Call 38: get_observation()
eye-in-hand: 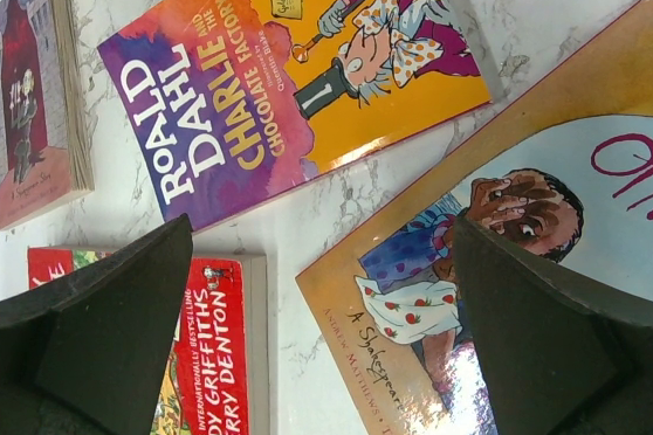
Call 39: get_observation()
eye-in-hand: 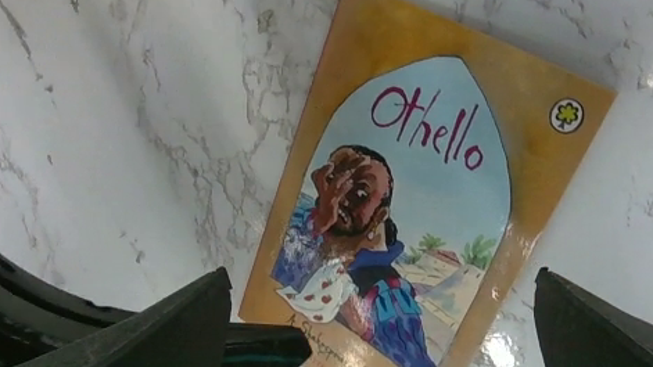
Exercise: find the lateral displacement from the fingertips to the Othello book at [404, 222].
right by 0.4 inches
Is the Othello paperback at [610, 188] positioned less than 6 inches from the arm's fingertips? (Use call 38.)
yes
